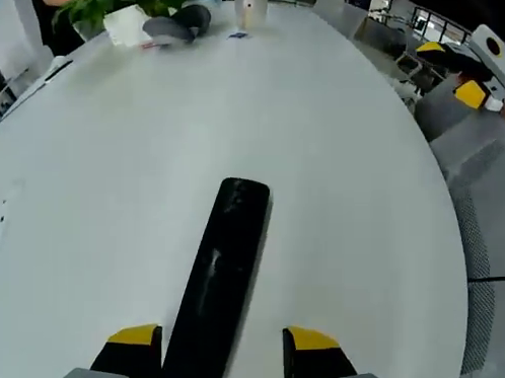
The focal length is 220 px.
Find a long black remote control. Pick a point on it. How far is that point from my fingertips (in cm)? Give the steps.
Where the fingertips would meet: at (222, 305), depth ~ 12.4 cm
Long black remote control: at (210, 310), depth ~ 12.1 cm
Forward = object depth - fingertip depth = 12.1 - 12.4 = -0.3 cm
Right of the fingertips ~ -0.7 cm
Down from the fingertips ~ 0.3 cm
Total distance = sqrt(forward**2 + right**2 + down**2) = sqrt((-0.3)**2 + (-0.7)**2 + 0.3**2) = 0.8 cm
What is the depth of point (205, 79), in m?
0.25
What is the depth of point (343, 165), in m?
0.18
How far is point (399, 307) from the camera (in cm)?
12.3
